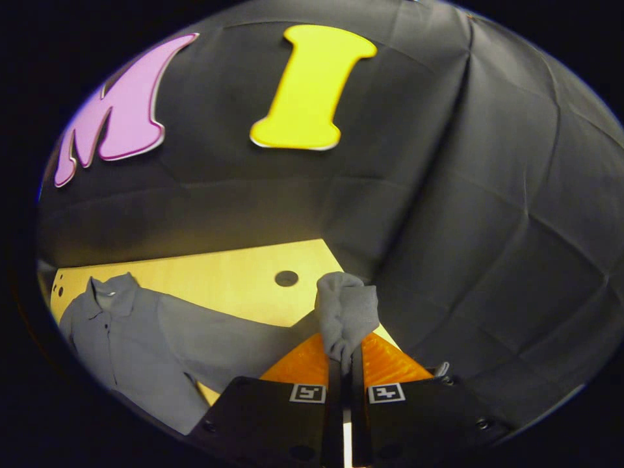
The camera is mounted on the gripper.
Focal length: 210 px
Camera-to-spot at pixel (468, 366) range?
37.4 cm
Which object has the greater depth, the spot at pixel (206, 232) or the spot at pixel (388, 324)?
The spot at pixel (388, 324)
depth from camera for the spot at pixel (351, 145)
42.0 cm
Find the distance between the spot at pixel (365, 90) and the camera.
32.8 cm
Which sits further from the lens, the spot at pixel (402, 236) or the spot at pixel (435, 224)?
The spot at pixel (402, 236)
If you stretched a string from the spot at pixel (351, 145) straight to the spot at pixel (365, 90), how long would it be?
14.9 cm
